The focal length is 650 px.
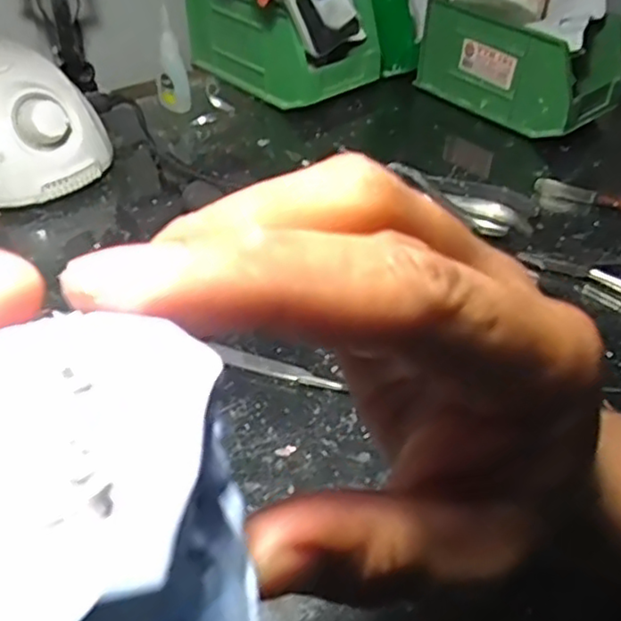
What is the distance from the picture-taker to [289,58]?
580 millimetres

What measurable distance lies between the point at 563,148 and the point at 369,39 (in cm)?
20.7

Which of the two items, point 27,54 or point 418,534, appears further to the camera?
point 27,54

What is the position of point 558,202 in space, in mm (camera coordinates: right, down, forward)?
(196, -85, 513)

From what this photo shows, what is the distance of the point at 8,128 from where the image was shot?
0.447 metres

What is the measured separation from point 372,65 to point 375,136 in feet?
0.263

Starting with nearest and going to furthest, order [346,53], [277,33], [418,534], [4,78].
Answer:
[418,534] → [4,78] → [277,33] → [346,53]

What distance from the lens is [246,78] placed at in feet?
2.082

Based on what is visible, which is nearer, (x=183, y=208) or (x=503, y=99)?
(x=183, y=208)

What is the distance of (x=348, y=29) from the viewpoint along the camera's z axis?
601 millimetres

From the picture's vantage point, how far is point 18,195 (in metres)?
0.458

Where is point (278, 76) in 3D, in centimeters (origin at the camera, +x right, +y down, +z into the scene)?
(-2.8, -21.1, 60.1)

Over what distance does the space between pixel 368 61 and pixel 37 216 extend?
333 mm

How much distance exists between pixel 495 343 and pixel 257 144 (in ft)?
1.611

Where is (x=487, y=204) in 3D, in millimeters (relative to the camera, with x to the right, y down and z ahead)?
(137, -82, 504)

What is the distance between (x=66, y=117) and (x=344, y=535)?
0.437m

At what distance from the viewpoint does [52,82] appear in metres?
0.477

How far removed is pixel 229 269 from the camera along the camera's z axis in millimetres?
86

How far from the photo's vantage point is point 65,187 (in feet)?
1.565

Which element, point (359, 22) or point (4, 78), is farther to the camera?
point (359, 22)

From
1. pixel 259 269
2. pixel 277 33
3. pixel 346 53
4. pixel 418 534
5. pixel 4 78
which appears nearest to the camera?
pixel 259 269

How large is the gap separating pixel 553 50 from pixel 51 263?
1.414 ft

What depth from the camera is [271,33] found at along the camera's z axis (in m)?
0.582
